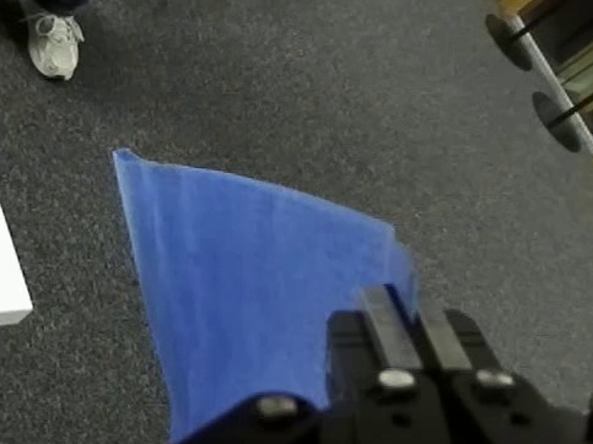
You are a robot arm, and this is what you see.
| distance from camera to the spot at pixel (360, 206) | 252.3 cm |
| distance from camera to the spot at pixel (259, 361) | 19.9 cm |
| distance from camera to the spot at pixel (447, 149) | 316.1 cm |
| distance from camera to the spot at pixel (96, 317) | 161.6 cm |
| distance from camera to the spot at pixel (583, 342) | 306.9 cm |
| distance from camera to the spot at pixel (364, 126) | 280.3 cm |
